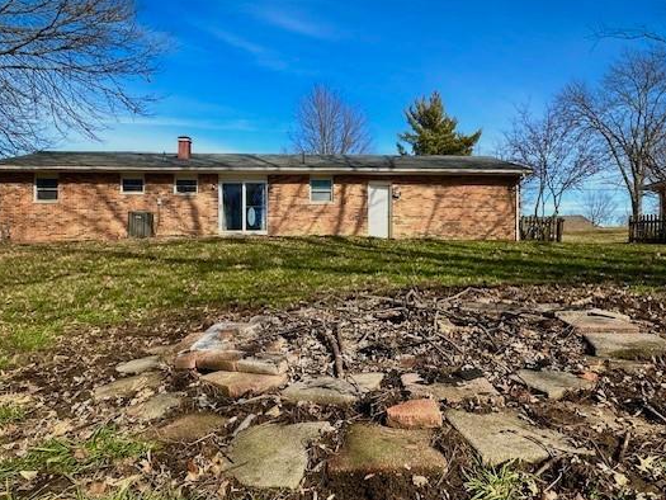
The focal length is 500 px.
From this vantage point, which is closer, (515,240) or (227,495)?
(227,495)

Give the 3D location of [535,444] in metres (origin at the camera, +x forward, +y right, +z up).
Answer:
(2.03, 0.83, -0.79)

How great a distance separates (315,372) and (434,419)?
91cm

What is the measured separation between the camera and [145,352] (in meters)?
3.85

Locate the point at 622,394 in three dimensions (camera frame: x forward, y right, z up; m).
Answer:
(2.53, 1.47, -0.73)

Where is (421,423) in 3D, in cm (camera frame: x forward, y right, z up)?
(222, 39, -77)

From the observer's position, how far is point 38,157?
54.2 feet

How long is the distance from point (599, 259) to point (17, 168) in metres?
15.7

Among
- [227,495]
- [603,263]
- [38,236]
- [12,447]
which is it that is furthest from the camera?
[38,236]

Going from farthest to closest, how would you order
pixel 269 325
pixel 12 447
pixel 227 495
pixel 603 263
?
pixel 603 263 → pixel 269 325 → pixel 12 447 → pixel 227 495

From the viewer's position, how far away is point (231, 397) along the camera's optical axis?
2.67 m

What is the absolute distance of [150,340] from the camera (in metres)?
4.24

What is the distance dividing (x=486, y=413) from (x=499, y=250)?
9.59m

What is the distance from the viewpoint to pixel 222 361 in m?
3.05

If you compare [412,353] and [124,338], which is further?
[124,338]

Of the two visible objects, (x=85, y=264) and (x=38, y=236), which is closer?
(x=85, y=264)

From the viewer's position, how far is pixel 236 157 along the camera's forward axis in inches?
703

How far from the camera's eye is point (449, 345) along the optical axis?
127 inches

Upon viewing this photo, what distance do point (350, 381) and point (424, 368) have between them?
0.46m

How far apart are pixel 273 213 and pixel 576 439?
1476 centimetres

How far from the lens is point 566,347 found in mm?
3204

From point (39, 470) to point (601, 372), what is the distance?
2.83 metres

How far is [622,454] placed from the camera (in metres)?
1.97
